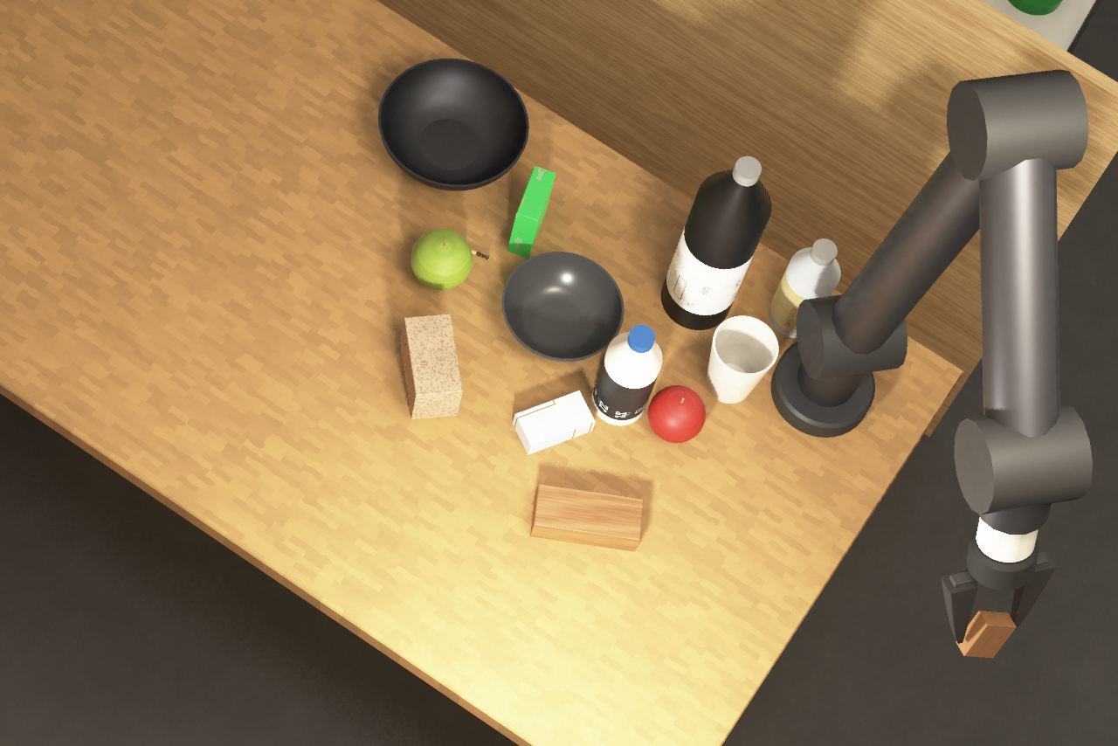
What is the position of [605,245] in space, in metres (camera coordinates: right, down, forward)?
(0.058, -0.158, 2.950)

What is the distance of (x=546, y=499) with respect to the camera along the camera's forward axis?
2.744 m

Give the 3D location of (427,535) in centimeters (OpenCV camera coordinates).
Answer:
(-15.2, 18.7, 274.4)

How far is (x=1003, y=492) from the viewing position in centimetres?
225.4

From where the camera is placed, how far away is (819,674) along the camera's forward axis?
11.612 ft

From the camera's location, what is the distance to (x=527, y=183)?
297.5cm

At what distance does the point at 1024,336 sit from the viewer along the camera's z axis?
88.24 inches

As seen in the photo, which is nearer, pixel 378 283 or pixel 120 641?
pixel 378 283

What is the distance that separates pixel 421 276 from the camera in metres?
2.850

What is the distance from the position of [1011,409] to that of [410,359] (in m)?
0.795

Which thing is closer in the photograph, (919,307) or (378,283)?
(378,283)

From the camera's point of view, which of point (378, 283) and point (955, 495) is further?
point (955, 495)

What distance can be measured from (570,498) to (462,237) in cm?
35.4

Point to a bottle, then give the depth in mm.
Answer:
(627, 376), 2734 mm

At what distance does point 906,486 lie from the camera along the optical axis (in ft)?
12.140

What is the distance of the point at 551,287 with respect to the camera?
2.902m

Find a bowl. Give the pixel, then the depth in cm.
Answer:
(562,307), 289.8 cm

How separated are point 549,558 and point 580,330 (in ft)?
0.987

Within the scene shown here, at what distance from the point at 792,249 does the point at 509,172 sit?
722 millimetres
